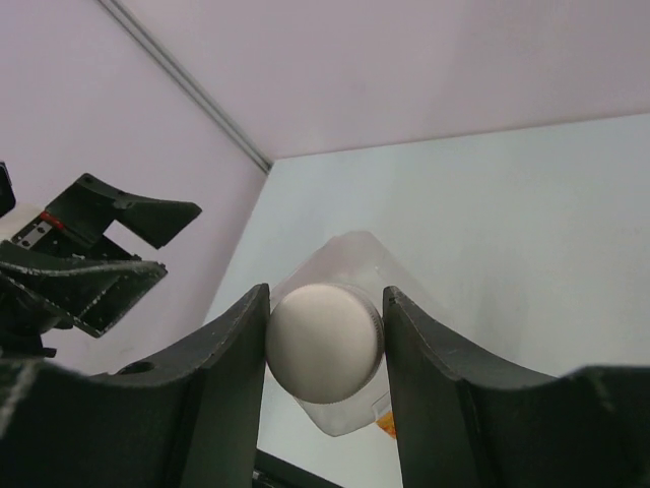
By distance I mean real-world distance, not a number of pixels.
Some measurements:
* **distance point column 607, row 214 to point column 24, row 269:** 73 centimetres
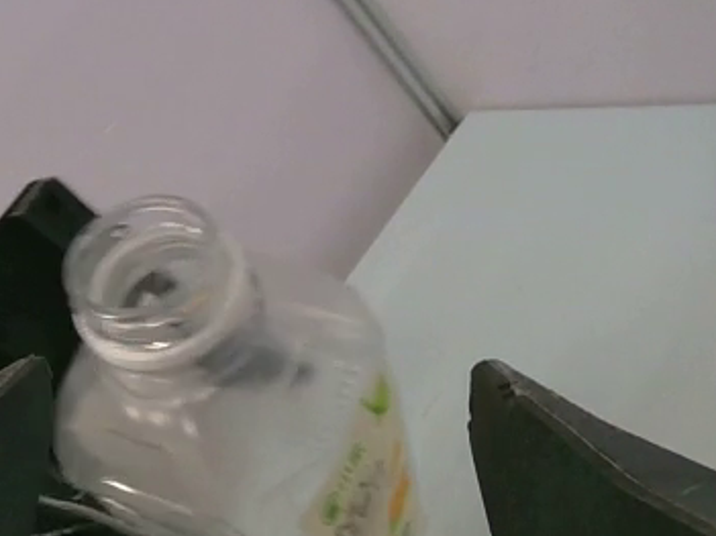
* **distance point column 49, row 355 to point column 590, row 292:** 56 centimetres
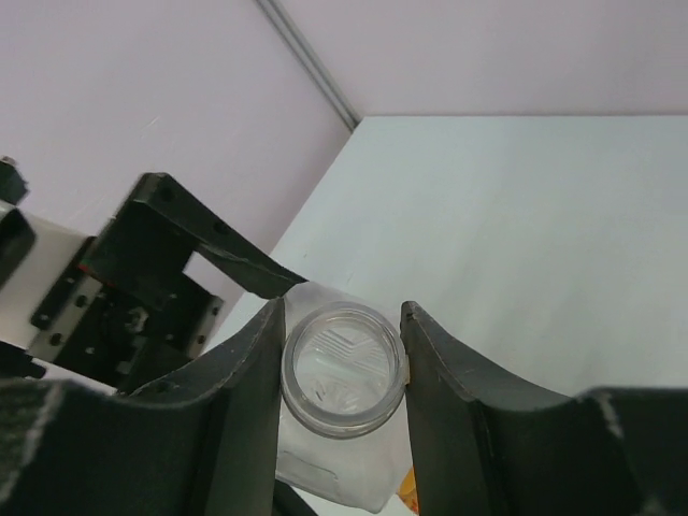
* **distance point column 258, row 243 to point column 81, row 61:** 46 centimetres
